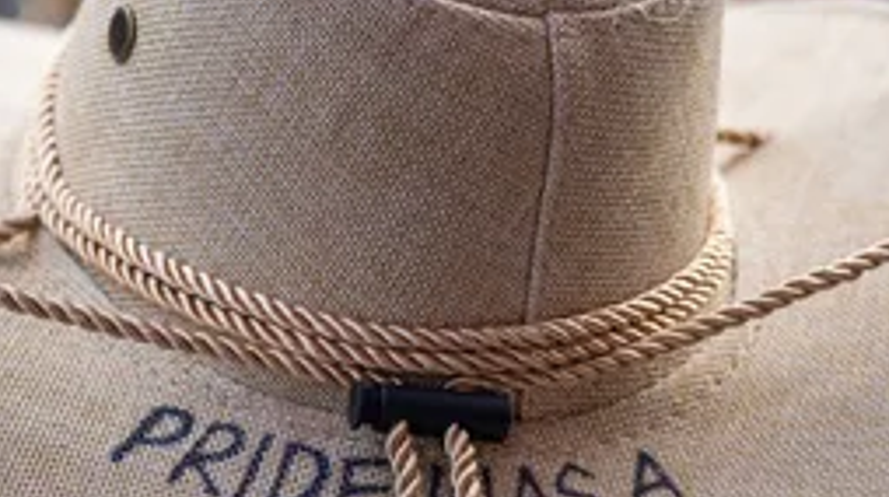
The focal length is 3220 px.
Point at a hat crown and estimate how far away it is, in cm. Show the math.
Pixel: (411, 22)
Edges: (82, 8), (719, 43)
Apparent span = √((719 - 82)² + (43 - 8)²) = 638 px
Physical span ≈ 15.9 cm
Distance = focal length × physical span / apparent span = 3220 × 15.9 / 638 = 80.2 cm
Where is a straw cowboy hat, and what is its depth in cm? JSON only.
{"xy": [418, 274], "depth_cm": 80.2}
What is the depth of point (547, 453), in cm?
82.0
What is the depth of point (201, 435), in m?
0.81
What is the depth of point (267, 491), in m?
0.80
